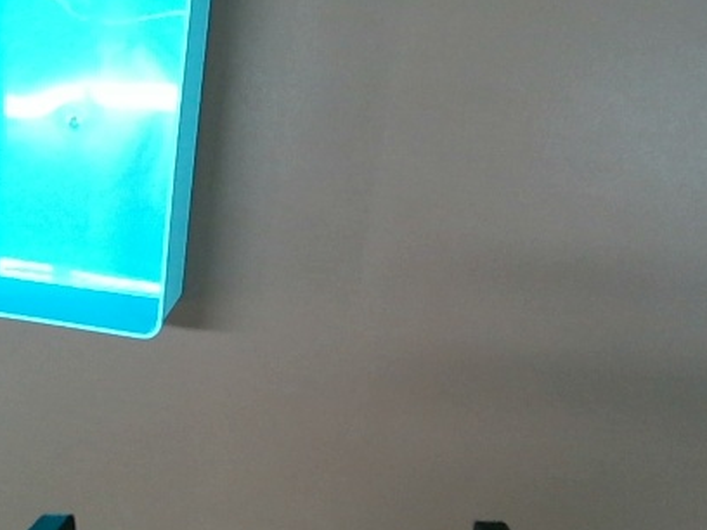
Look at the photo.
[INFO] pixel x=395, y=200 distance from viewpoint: 61 cm.
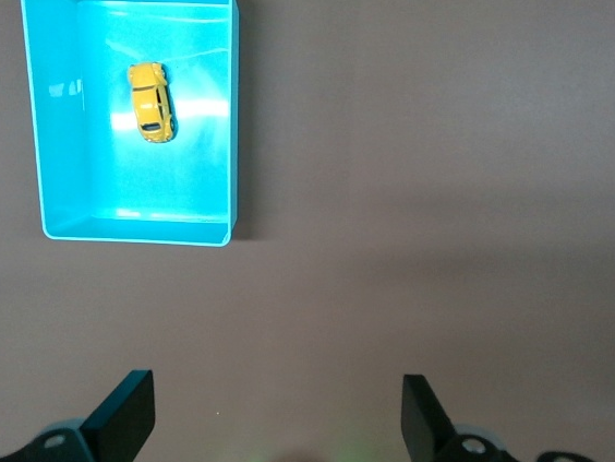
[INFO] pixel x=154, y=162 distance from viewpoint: 61 cm.
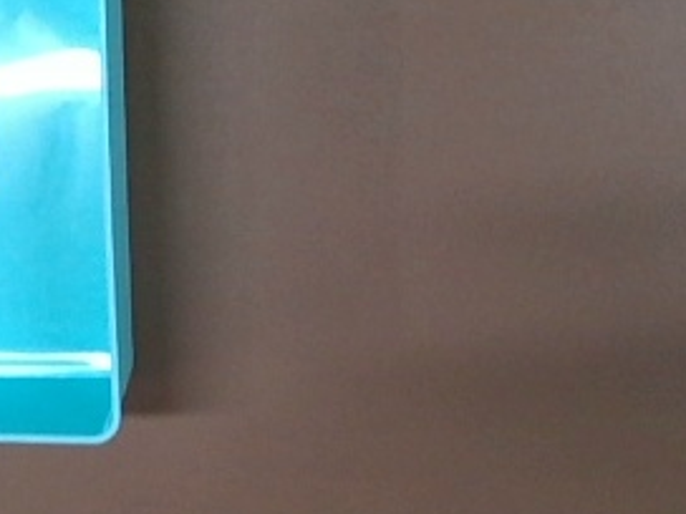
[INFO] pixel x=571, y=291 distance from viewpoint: 60 cm.
